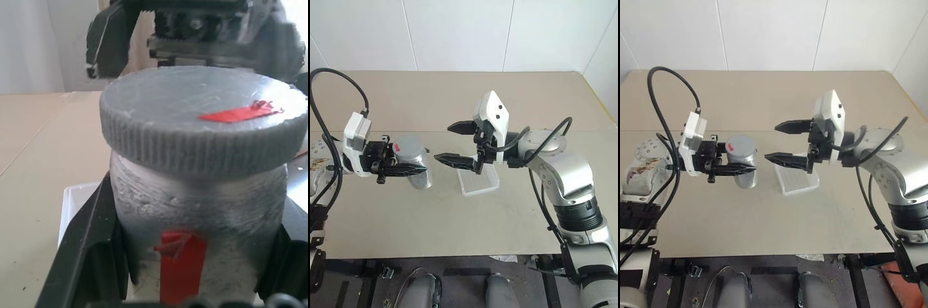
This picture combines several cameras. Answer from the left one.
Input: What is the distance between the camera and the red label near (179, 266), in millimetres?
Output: about 61mm
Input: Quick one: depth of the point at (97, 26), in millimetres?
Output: about 113mm
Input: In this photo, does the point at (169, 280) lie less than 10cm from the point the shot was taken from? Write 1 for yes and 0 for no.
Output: 1
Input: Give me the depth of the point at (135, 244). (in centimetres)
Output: about 6.4cm
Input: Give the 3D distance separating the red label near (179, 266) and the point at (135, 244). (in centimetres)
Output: about 1.2cm
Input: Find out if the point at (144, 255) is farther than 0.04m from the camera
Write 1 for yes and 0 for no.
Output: 1
